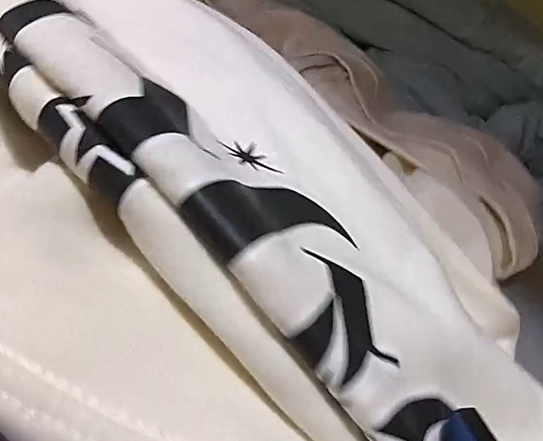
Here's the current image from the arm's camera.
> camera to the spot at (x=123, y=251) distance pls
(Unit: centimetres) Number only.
9
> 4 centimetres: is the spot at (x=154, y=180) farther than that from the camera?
Yes.
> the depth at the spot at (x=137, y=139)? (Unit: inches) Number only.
4
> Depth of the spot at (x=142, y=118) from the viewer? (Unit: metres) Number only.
0.09
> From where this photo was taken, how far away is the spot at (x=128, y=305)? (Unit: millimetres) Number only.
87
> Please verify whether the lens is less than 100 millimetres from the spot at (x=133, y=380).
Yes.
